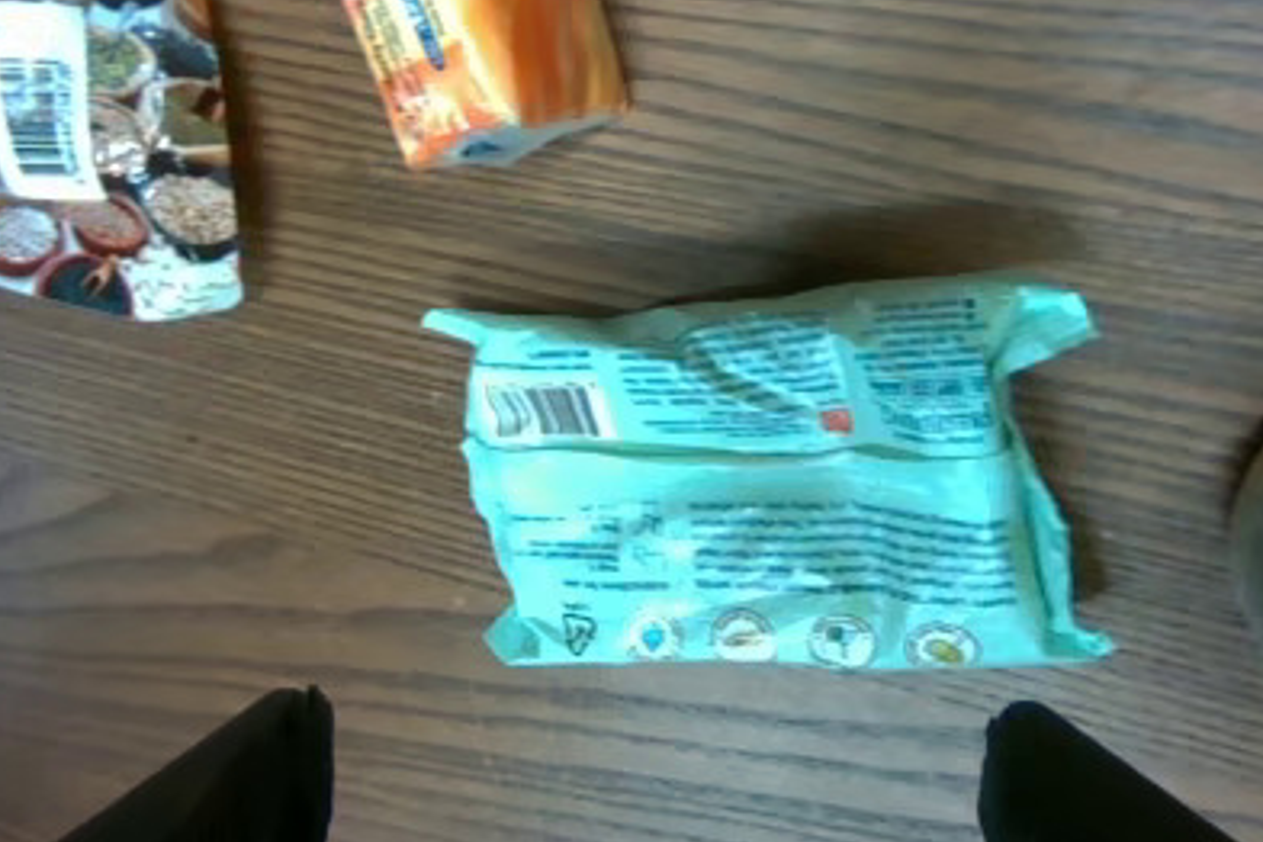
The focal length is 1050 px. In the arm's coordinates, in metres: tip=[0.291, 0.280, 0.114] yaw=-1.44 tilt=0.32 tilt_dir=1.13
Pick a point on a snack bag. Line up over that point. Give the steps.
Snack bag: pixel (763, 499)
Going straight down, the gripper lands at: (813, 429)
Gap right in the picture ≈ -0.009 m
Gap up in the picture ≈ -0.015 m
Picture right, in the arm's axes = (cos(yaw), sin(yaw)) = (cos(-1.44), sin(-1.44)) = (0.130, -0.991)
Picture up, in the arm's axes = (-sin(yaw), cos(yaw)) = (0.991, 0.130)
Move = gap right × picture right + gap up × picture up = -0.009 × (0.130, -0.991) + (-0.015) × (0.991, 0.130) = (-0.016, 0.007) m
Goal = tip + move = (0.291, 0.280) + (-0.016, 0.007) = (0.275, 0.287) m
Length of the move = √((-0.016)² + 0.007²) = 0.017 m
Already lined up (within 0.02 m)? 0.017 < 0.02, so yes
